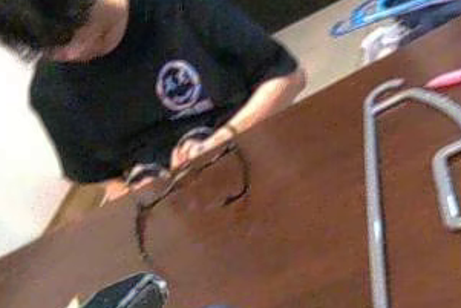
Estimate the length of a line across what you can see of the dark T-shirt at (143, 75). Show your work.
True size ~ 39.4 cm
Edges: (54, 141), (235, 8)
Apparent size = sqrt((235 - 54)**2 + (141 - 8)**2) = 225 px
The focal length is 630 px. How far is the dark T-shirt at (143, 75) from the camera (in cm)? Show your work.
Depth = focal length * true size / apparent size = 630 * 39.4 / 225 = 110.3 cm
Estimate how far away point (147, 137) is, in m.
1.07
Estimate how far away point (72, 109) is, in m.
1.06
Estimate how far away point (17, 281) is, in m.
0.76
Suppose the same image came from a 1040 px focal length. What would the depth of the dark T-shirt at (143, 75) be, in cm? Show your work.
Depth = focal length * true size / apparent size = 1040 * 39.4 / 225 = 182.1 cm
